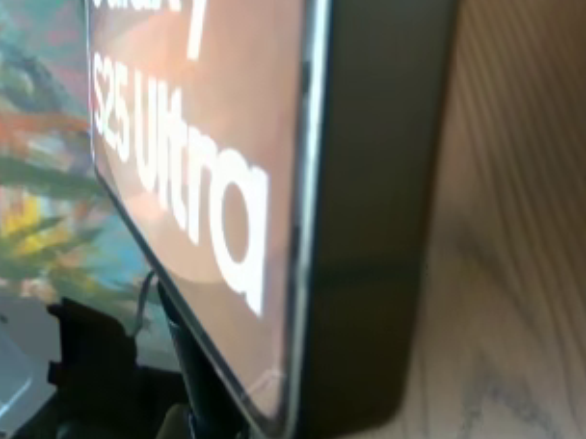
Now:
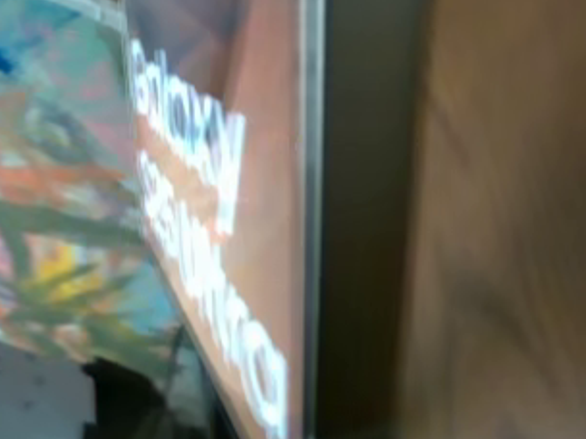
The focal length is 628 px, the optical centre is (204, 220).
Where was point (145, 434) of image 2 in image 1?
[115, 378]
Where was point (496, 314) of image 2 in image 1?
[472, 252]
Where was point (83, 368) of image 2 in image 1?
[49, 308]
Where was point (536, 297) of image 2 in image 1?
[514, 233]
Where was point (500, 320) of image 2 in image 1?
[476, 257]
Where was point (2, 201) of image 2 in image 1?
out of view
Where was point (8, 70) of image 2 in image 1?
out of view
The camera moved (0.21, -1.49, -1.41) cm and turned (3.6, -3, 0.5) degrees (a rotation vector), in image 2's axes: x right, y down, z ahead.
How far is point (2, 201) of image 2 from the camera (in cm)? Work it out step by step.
Match in image 1: out of view, so can't triangulate
Depth ~ 109.7 cm
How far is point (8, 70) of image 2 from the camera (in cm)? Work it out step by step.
Match in image 1: out of view, so can't triangulate
Depth ~ 88.2 cm
